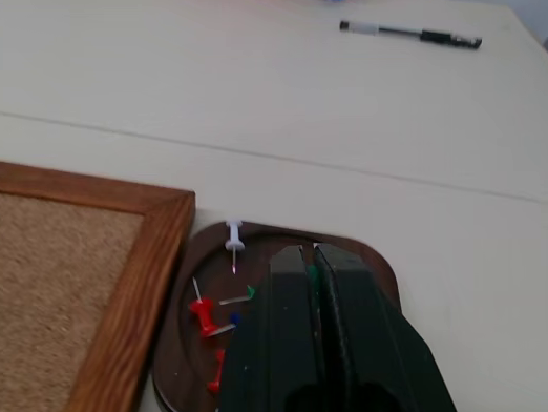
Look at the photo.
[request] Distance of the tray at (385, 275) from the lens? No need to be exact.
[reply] roughly 182 mm
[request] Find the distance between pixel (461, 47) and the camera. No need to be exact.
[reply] roughly 441 mm
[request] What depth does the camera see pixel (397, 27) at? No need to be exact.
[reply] roughly 455 mm
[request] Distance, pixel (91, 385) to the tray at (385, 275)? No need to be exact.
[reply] roughly 123 mm
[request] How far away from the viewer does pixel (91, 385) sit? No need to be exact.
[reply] roughly 126 mm
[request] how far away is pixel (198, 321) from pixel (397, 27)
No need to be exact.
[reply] roughly 415 mm
